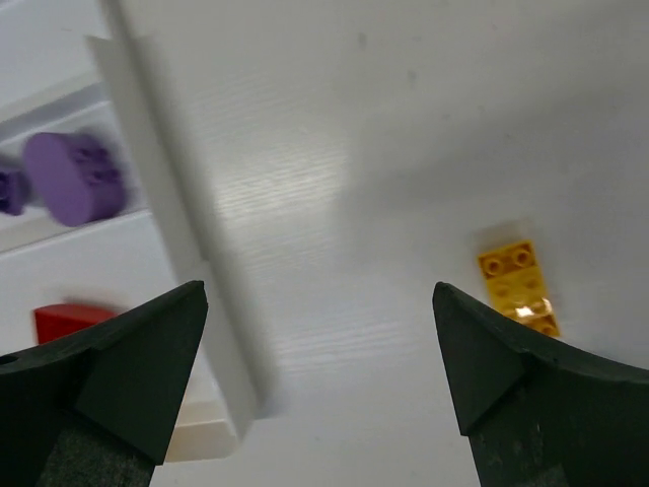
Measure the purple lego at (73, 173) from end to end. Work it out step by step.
Real span ~ 5.8 cm
Edges: (60, 133), (90, 221)
Span in the image = sqrt((90 - 60)**2 + (221 - 133)**2) = 93 px
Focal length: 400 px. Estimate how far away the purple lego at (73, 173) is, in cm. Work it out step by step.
Distance from the camera = focal length * real span / span in the image = 400 * 5.8 / 93 = 24.9 cm
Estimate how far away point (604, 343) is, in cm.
24.7
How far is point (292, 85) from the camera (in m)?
0.244
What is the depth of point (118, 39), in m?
0.252
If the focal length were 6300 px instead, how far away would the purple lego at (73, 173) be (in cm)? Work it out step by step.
Distance from the camera = focal length * real span / span in the image = 6300 * 5.8 / 93 = 392.9 cm
